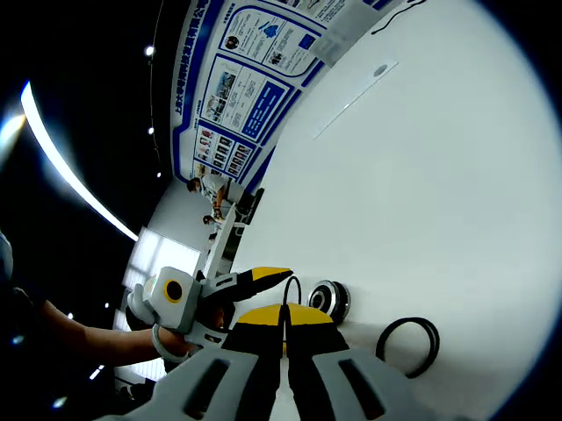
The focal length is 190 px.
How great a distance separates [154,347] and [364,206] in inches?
13.43

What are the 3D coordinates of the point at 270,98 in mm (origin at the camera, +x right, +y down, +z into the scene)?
(-169, -1477, 1981)

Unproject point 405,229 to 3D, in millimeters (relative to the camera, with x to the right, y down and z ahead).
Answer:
(95, 10, 124)

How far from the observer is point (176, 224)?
13.357ft

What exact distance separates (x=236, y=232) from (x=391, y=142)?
2.11 meters

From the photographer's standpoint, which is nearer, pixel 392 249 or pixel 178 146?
pixel 392 249

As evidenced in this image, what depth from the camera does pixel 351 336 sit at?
122 mm

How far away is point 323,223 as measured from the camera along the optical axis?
240 millimetres

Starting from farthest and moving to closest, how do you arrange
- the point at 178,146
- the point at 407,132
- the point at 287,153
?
the point at 178,146, the point at 287,153, the point at 407,132

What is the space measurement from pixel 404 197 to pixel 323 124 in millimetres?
347

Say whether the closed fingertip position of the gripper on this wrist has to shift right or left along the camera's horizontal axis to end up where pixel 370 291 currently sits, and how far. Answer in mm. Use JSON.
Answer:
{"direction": "right", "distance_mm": 65}

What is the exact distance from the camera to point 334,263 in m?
0.19

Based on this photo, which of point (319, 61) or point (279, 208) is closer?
point (279, 208)

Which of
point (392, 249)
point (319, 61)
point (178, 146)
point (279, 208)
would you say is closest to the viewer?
point (392, 249)

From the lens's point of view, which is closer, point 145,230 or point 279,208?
point 279,208

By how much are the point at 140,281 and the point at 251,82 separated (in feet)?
15.25

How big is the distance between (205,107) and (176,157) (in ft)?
5.84

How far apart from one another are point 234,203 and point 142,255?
10.734 ft

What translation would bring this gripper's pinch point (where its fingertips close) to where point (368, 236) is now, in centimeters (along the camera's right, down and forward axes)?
(7.4, -4.3, 3.5)

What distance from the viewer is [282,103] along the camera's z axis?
203.2 cm

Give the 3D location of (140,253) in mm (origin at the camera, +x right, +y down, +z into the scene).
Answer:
(-3542, 892, 3484)

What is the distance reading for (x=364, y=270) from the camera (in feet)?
0.48

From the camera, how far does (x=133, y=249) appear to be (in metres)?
3.44

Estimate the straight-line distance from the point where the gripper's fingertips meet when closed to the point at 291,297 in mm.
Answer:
111

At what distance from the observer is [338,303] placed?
0.13 meters

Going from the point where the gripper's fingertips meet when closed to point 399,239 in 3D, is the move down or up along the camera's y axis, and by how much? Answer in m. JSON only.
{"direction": "up", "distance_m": 0.044}

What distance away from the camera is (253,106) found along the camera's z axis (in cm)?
212.9
